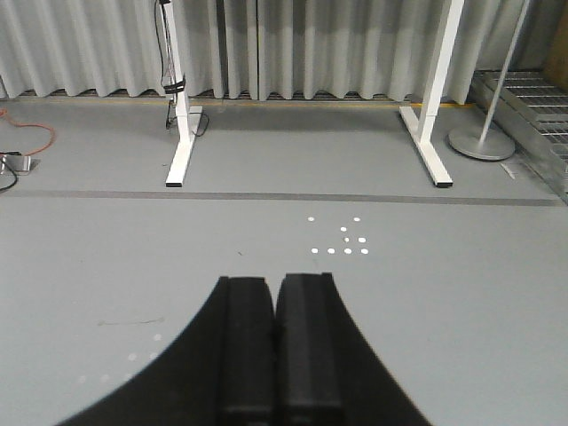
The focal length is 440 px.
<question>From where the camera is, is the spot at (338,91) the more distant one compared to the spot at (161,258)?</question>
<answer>Yes.</answer>
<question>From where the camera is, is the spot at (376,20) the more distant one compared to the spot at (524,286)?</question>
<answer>Yes.</answer>
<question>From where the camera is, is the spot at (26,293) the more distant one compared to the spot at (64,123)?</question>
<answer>No.</answer>
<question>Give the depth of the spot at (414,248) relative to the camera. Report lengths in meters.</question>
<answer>Roughly 1.41 m.</answer>
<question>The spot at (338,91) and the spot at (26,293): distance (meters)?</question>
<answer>I get 1.66 m.</answer>
